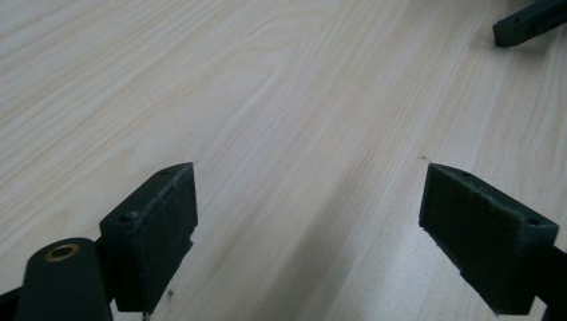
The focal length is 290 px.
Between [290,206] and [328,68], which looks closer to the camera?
[290,206]

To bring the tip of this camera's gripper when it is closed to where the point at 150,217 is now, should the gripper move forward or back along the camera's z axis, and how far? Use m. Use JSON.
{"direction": "back", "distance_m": 0.044}

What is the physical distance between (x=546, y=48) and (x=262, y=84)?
20.8cm

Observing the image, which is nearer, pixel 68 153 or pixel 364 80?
pixel 68 153

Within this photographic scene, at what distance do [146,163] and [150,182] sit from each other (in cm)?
6.7

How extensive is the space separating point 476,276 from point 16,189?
17.9 centimetres

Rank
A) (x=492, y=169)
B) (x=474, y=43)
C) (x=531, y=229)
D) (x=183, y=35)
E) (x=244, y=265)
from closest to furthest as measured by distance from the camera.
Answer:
(x=531, y=229) → (x=244, y=265) → (x=492, y=169) → (x=183, y=35) → (x=474, y=43)

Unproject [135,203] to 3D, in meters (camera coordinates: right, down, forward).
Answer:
(-0.036, 0.011, 0.070)

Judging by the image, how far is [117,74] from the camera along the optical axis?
0.162 meters

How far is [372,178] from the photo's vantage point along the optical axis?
0.484 ft

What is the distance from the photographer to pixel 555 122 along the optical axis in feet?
0.579

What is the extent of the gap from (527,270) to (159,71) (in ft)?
0.584

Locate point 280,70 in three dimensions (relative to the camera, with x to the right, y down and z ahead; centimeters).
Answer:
(-0.1, -5.4, 17.4)

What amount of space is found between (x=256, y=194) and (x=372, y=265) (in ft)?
0.202

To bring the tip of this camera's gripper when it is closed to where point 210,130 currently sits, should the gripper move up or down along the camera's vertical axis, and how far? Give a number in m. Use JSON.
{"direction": "up", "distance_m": 0.022}

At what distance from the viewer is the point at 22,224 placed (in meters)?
0.123

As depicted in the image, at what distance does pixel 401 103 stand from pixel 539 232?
0.121 m

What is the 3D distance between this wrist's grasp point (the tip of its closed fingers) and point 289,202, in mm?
30

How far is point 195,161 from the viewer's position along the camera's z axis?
143 mm

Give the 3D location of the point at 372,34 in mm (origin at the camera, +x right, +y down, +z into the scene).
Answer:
(62, -86, 197)

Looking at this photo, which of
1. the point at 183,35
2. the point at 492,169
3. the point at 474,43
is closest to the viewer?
the point at 492,169

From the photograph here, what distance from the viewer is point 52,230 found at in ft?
0.403

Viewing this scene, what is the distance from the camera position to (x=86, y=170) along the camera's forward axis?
13.6cm

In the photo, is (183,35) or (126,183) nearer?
(126,183)

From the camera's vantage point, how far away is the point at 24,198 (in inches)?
5.03

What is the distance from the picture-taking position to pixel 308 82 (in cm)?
17.2

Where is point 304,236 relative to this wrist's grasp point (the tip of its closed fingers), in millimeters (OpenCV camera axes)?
(-1, 28, 19)
